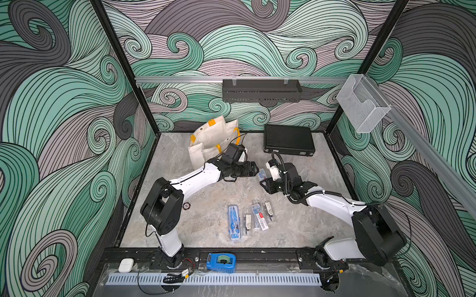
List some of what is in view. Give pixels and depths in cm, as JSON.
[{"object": "blue compass set case", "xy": [234, 217], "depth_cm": 85.2}, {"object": "white earbuds case", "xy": [126, 265], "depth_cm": 71.8}, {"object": "white slotted cable duct", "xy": [111, 279], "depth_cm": 71.0}, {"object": "white canvas tote bag", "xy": [213, 138], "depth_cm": 107.0}]
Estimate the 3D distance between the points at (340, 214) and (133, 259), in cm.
79.7
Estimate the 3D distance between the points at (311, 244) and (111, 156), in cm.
98.6
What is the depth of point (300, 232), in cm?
82.9
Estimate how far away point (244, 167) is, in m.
0.78
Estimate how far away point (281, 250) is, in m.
0.78
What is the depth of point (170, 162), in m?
1.08
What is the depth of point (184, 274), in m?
0.72
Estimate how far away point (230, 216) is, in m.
0.85
